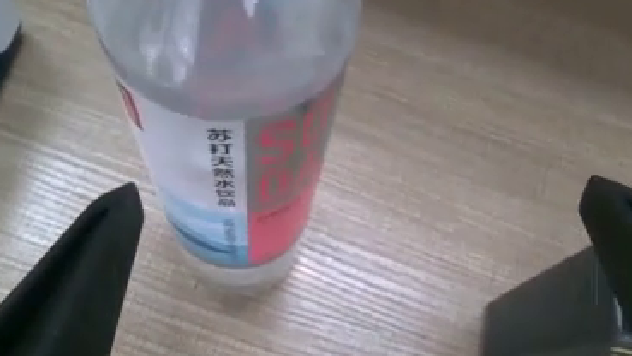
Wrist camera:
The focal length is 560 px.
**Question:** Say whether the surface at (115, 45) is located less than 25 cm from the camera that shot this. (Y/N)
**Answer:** Y

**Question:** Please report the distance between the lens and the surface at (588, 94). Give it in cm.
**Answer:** 31.6

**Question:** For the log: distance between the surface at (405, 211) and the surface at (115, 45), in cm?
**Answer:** 19.1

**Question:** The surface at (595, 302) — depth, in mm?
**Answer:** 172

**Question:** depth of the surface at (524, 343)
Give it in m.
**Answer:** 0.212

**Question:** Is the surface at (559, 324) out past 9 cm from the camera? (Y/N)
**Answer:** Y

